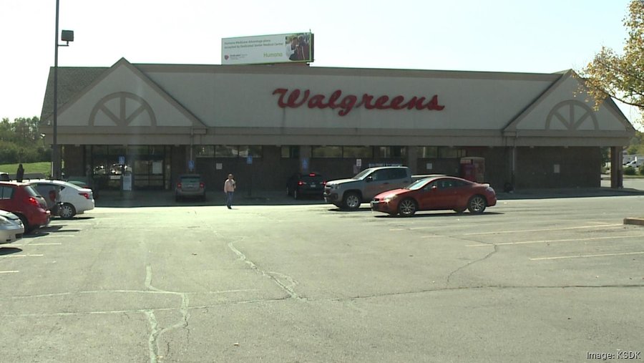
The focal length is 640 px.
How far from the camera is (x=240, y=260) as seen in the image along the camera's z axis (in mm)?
12430

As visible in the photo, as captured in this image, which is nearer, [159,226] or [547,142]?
[159,226]

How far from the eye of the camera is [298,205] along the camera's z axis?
32.6 m

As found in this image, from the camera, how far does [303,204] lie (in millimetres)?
33812

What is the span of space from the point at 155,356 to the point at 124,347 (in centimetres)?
50

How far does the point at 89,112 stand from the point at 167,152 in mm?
5376

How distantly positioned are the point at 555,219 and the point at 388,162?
80.3 feet

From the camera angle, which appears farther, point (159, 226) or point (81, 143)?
point (81, 143)

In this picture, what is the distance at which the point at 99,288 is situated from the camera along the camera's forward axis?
9477 mm

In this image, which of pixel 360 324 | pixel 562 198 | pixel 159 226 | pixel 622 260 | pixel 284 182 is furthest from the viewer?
pixel 284 182

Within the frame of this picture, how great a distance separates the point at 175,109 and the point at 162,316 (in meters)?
33.5

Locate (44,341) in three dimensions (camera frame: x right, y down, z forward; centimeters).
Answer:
(-285, 165, 655)

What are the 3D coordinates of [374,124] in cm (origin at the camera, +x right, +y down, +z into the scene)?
(356, -387, 4316)

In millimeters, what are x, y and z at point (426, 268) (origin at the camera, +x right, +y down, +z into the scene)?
(1866, 1541, 11359)

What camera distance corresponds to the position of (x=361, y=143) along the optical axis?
42.5 metres

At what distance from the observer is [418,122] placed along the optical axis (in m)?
43.8

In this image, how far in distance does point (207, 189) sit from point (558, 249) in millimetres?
31234

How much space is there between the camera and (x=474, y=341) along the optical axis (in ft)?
21.6

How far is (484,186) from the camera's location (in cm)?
2362

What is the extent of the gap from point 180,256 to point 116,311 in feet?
16.7

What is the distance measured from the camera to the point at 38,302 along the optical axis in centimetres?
855

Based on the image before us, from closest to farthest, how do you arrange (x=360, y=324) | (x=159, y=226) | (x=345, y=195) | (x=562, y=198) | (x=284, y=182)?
(x=360, y=324)
(x=159, y=226)
(x=345, y=195)
(x=562, y=198)
(x=284, y=182)

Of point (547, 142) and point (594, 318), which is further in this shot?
point (547, 142)
